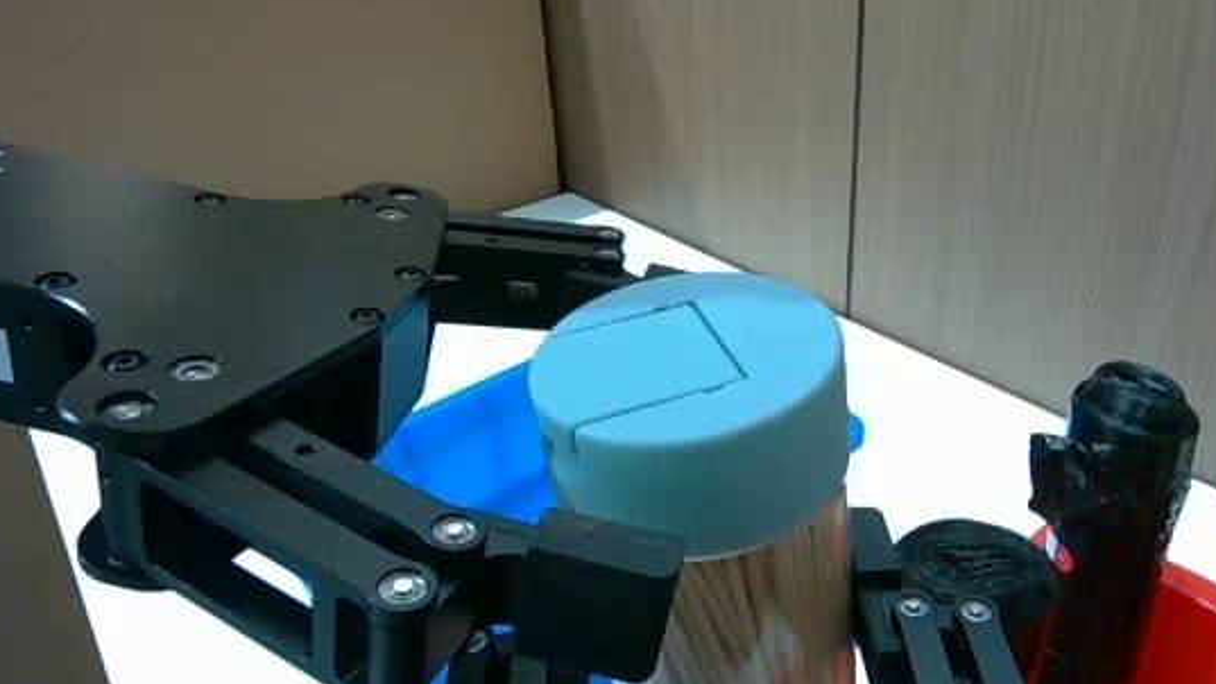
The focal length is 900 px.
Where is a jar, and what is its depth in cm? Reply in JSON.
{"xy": [689, 397], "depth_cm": 12.3}
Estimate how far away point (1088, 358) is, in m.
0.54
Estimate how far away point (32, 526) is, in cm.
70.2
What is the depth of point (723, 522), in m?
0.12
